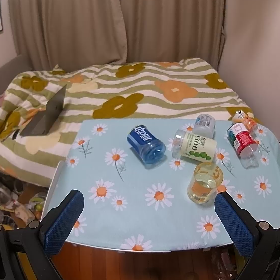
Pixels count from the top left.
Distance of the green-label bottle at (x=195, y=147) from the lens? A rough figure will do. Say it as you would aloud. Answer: thirty-six centimetres
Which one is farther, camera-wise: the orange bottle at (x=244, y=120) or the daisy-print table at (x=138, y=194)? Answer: the orange bottle
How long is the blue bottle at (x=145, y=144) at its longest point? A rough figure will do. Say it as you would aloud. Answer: eleven centimetres
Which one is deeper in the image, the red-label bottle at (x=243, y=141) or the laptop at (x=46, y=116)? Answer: the laptop
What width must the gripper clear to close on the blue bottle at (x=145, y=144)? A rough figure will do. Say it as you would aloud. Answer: six centimetres
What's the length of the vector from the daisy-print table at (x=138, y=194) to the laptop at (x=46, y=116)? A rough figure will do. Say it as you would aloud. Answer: sixty-seven centimetres
